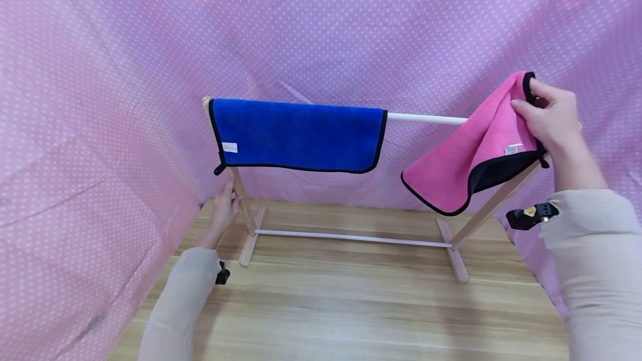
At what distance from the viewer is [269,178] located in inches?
28.23

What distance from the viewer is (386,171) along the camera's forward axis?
25.64 inches

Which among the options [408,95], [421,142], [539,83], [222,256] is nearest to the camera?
[539,83]

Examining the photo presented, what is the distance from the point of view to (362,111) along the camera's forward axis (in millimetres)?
373

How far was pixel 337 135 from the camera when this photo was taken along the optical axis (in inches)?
15.90

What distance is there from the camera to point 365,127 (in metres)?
0.389

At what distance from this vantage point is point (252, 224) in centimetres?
66.5

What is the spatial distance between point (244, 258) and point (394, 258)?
41.6cm

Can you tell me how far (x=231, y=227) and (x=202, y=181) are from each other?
18.5 centimetres

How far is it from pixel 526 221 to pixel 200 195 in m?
0.822

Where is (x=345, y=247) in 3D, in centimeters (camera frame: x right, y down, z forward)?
(6.4, 21.7, 68.1)

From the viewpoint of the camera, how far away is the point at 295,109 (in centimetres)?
38.0

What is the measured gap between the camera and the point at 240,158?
44.6 centimetres

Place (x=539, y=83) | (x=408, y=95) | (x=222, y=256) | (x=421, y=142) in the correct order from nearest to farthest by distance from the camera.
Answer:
1. (x=539, y=83)
2. (x=408, y=95)
3. (x=421, y=142)
4. (x=222, y=256)

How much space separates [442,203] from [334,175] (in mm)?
321

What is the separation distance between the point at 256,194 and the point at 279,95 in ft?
1.363

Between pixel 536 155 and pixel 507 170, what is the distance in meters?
0.044

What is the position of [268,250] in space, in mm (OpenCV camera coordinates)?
(-158, 219, 662)

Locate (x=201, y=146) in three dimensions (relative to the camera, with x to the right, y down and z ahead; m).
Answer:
(-0.338, -0.106, 0.638)

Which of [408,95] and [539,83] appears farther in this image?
[408,95]

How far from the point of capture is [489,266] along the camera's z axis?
0.650m

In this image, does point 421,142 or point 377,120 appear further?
point 421,142

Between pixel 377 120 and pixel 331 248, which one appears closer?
pixel 377 120
